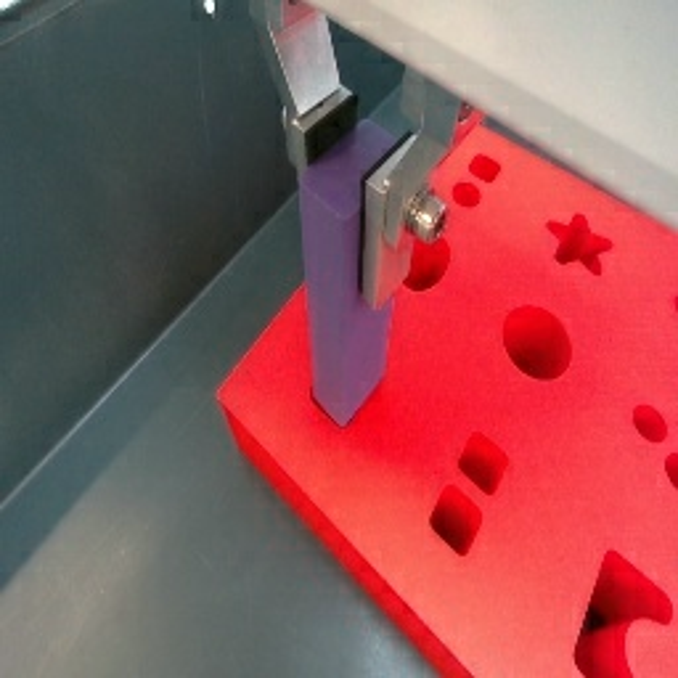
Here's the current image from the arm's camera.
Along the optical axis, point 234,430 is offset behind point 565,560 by 5.4 cm.
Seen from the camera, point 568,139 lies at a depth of 6.6 cm.
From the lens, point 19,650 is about 20.5 cm away.
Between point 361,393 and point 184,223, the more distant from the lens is point 184,223.
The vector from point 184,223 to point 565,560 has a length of 25.5 cm.
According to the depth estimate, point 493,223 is 25.2 cm from the camera.
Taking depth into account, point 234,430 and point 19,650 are 13.1 cm apart.
